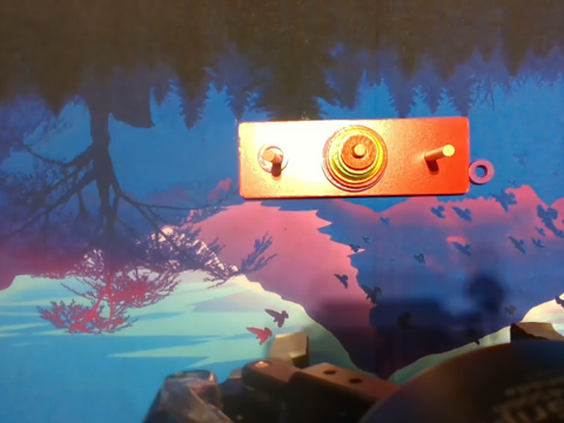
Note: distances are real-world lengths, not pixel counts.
- the spot at pixel (476, 20) to the spot at pixel (380, 155) dist: 14.2 cm
- the spot at pixel (128, 250) → the spot at pixel (286, 150) length: 14.9 cm
- the spot at pixel (13, 256) depth (from camera): 43.8 cm
